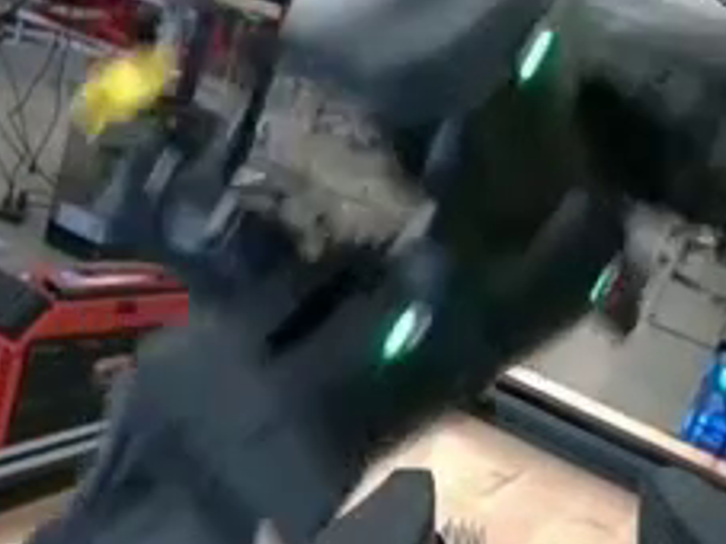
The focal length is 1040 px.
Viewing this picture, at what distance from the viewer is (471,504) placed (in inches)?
26.58

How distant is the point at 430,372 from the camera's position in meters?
0.282

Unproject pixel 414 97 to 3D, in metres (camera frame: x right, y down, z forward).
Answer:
(0.013, -0.042, 0.252)

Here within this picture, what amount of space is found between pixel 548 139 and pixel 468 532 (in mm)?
405

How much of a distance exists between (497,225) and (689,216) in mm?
71

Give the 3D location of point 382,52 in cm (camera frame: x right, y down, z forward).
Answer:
(0.5, -5.2, 25.1)

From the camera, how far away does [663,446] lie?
33.17 inches

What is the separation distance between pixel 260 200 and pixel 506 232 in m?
0.066

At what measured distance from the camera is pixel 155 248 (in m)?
0.282

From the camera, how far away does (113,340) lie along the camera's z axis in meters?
2.145

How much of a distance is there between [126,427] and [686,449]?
68.5cm

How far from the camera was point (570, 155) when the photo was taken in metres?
0.286

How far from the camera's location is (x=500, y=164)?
0.269 m

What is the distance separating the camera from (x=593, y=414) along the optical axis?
2.880 ft

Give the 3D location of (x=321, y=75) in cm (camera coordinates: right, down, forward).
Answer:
(-0.9, -4.8, 26.0)

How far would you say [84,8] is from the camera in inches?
154.65
